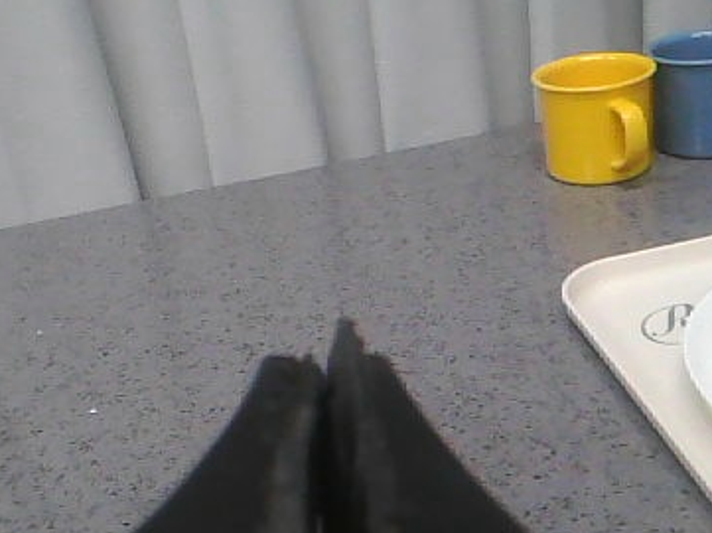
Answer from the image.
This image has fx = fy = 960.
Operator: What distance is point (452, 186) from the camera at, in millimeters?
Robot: It's roughly 673 millimeters from the lens.
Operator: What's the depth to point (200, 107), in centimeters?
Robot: Roughly 71.3 centimeters from the viewpoint.
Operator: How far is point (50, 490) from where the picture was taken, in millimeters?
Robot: The camera is 428 millimeters from point (50, 490).
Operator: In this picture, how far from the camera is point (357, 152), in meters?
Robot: It's roughly 0.763 meters from the lens.
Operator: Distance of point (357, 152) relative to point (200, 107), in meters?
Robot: Estimated: 0.131 meters.
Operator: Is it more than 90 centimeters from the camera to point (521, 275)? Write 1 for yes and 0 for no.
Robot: 0
